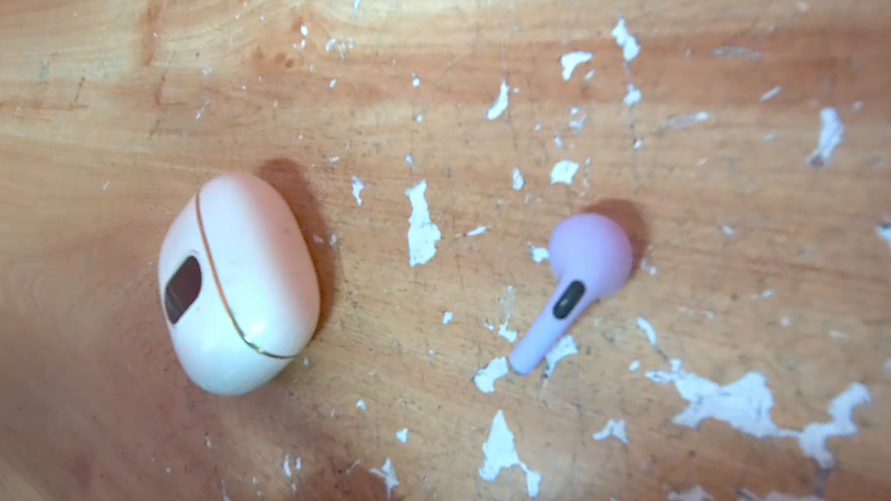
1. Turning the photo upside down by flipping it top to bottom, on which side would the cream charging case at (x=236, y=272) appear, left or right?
Left
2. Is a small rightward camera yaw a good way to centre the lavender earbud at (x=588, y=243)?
Yes
